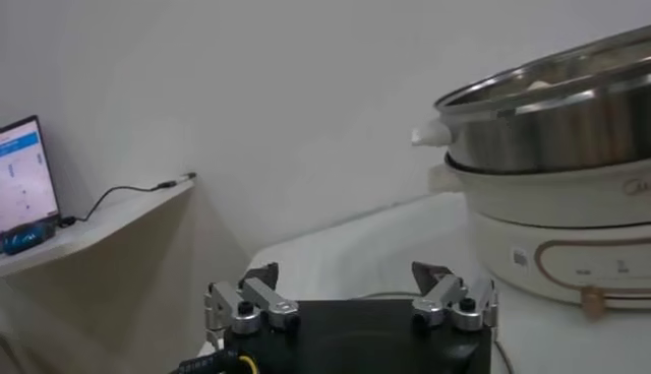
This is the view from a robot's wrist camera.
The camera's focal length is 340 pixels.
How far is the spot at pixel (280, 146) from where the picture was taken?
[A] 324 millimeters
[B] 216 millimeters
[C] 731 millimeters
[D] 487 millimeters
[C]
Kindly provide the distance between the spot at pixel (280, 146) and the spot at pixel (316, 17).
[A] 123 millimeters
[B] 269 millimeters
[B]
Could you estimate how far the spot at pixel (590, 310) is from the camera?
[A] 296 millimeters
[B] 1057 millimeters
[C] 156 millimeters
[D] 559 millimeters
[A]
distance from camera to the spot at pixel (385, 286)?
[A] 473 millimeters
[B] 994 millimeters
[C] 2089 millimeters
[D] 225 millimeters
[A]
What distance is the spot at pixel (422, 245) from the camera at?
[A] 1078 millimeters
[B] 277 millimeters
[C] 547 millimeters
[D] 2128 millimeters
[C]
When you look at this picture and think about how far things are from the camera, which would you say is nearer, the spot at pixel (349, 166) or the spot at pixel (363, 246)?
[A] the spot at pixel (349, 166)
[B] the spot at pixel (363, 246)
[B]
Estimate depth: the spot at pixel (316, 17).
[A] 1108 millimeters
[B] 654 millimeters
[B]
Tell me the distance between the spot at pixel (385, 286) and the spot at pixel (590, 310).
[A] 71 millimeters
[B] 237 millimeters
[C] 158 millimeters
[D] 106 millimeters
[B]
